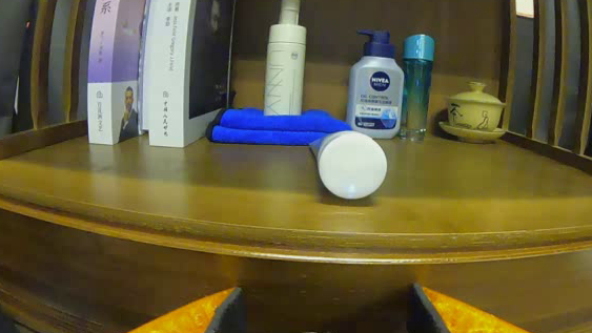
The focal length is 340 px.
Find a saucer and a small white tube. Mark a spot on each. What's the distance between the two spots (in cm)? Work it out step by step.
Saucer: pixel (474, 136), depth ≈ 39.4 cm
Small white tube: pixel (352, 162), depth ≈ 17.5 cm
Gap across the image ≈ 16.8 cm
Depth gap = 39.4 - 17.5 = 21.9 cm
Distance = sqrt(gap across the image^2 + depth gap^2) = sqrt(16.8^2 + 21.9^2) = 27.6 cm
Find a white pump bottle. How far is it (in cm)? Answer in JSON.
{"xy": [283, 94], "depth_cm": 36.1}
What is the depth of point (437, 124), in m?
0.47
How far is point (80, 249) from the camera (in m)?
0.13
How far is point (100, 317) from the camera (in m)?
0.14
